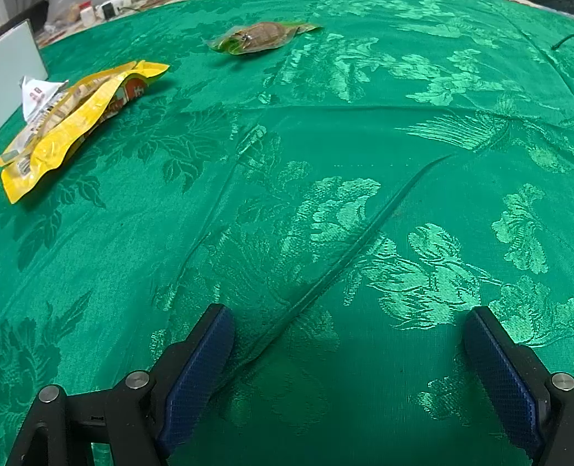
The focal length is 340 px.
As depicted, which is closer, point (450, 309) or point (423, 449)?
point (423, 449)

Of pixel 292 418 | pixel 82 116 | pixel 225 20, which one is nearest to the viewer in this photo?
pixel 292 418

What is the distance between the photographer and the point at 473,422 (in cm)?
8.7

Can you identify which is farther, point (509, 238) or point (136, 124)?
point (136, 124)

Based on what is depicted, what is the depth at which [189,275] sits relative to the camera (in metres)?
0.140

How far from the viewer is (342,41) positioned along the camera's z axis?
262mm

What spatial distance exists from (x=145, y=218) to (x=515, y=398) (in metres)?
0.169

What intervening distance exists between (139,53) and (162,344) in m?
0.342

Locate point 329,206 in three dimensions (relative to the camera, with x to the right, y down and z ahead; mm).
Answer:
(19, -12, 150)

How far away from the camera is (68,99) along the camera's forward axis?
22.3cm

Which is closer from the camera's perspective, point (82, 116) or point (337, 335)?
point (337, 335)

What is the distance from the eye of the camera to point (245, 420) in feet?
0.334

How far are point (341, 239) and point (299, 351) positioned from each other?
0.162 feet

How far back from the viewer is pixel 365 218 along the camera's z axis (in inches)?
5.63

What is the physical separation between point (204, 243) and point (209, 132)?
0.083 metres

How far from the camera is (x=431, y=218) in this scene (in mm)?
138

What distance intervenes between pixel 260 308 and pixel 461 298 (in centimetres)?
7.6

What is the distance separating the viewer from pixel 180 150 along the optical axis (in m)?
0.193

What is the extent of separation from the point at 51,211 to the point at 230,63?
181mm

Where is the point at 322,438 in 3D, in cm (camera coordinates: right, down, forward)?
(0.9, 6.6, 9.5)

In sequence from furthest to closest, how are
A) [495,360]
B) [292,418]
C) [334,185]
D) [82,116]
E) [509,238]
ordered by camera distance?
[82,116], [334,185], [509,238], [292,418], [495,360]

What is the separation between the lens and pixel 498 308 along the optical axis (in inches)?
4.26

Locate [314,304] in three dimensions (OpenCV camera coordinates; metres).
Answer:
(0.010, 0.026, 0.123)
